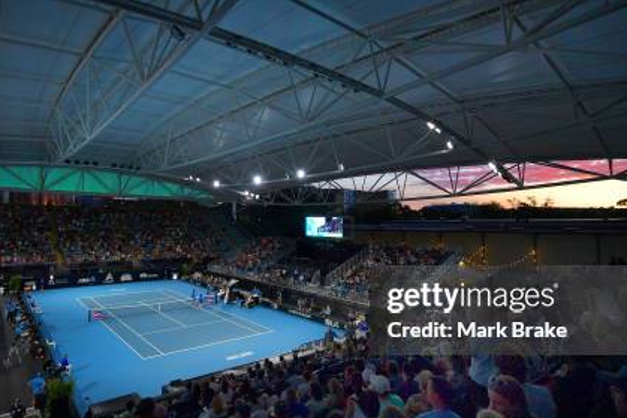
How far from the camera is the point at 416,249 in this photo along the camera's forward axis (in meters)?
28.2

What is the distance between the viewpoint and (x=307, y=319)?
2490 centimetres

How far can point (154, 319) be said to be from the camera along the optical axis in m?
22.9

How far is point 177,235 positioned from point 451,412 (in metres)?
40.9

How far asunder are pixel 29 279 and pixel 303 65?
32.6 meters

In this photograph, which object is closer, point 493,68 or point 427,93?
point 493,68

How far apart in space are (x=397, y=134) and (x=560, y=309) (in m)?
10.7

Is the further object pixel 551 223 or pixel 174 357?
pixel 551 223

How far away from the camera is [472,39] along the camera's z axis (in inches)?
354

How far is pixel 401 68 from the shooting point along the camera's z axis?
1070 centimetres

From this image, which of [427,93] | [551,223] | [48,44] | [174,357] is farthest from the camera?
[551,223]

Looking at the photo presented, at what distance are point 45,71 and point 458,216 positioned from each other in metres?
27.4

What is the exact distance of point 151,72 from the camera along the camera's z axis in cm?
871

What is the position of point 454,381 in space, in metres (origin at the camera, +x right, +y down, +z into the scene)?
(1.91, 2.36, 5.54)

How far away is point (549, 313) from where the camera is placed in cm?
768

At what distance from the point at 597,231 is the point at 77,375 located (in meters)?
24.8

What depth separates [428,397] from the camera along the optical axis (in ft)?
14.8

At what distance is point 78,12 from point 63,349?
15.4 meters

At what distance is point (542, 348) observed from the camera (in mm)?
7035

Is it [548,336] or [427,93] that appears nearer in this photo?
[548,336]

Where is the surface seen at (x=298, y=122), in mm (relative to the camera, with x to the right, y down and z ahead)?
(-604, -3204, 14447)

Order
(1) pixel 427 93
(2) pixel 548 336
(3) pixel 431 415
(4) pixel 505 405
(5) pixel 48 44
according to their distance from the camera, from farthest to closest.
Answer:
(1) pixel 427 93, (5) pixel 48 44, (2) pixel 548 336, (3) pixel 431 415, (4) pixel 505 405

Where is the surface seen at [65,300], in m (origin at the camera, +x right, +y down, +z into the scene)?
(-18.06, 6.61, 27.23)
